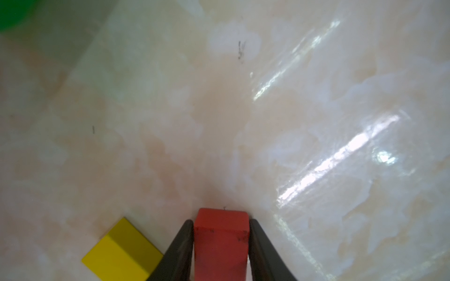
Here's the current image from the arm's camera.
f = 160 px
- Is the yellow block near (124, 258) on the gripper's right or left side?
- left
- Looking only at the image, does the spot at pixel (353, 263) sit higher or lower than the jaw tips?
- lower
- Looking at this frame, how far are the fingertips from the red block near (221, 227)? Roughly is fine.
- 14mm
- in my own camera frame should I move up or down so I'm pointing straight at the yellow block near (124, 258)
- down
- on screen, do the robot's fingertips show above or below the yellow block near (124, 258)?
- above
